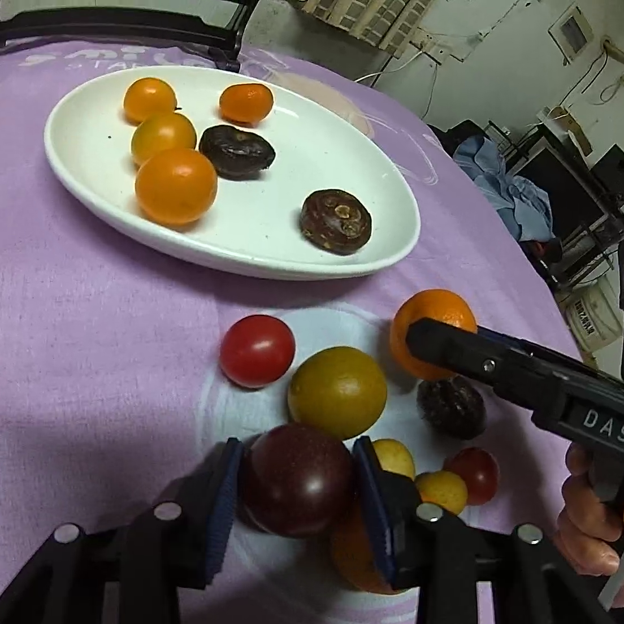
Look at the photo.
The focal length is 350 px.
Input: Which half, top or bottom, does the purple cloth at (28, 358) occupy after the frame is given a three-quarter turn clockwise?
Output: bottom
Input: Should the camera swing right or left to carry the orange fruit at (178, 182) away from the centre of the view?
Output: right
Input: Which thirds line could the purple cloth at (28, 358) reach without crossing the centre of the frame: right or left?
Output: left
